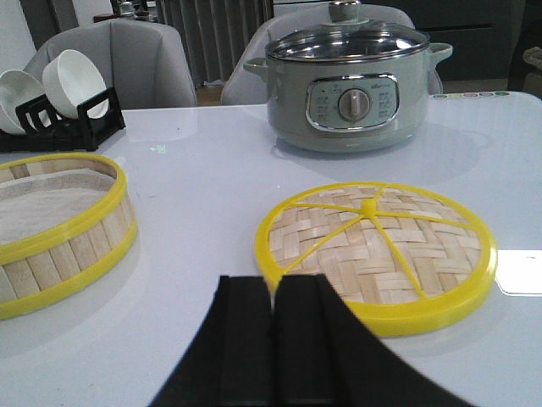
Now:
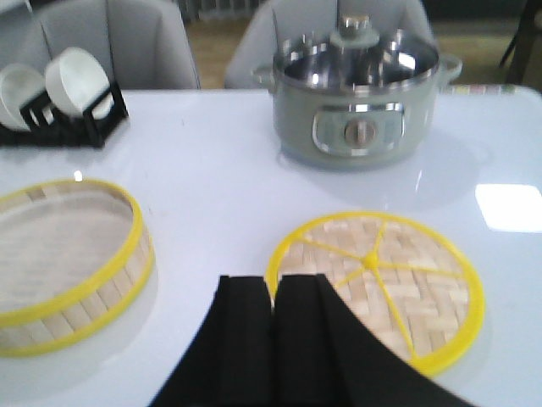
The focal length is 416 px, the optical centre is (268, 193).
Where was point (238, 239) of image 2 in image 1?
[229, 213]
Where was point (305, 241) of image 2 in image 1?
[298, 205]
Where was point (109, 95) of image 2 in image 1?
[106, 100]
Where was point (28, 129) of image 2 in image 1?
[23, 131]
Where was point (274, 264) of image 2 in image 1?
[265, 228]
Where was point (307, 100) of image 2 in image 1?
[300, 75]
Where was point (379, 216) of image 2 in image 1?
[378, 184]
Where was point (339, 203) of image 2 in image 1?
[336, 181]
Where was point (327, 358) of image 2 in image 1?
on the gripper
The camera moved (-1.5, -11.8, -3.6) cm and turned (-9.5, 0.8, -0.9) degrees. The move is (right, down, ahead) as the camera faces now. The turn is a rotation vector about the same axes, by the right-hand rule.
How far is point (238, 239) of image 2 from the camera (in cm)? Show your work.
Same point in image 1: (229, 213)
Lens distortion: small
Corrected for the turn = (229, 213) rotated by (9.5, -0.8, 0.9) degrees = (223, 143)
Parallax in y = 143 - 239 = -96 px
Pixels from centre = 143 - 193 = -50 px
Depth = (focal length · move down - pixels from centre · move ahead) / parallax = (416 · (-11.8) - (-50) · (-3.6)) / (-96) = (-4908.8 - 180) / (-96) = -5088.8 / (-96) = 53.0 cm
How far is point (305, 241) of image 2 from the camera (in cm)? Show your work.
Same point in image 1: (298, 205)
Lens distortion: small
Corrected for the turn = (298, 205) rotated by (9.5, -0.8, 0.9) degrees = (293, 136)
Parallax in y = 136 - 241 = -105 px
Pixels from centre = 136 - 193 = -57 px
Depth = (focal length · move down - pixels from centre · move ahead) / parallax = (416 · (-11.8) - (-57) · (-3.6)) / (-105) = (-4908.8 - 205.2) / (-105) = -5114 / (-105) = 48.7 cm
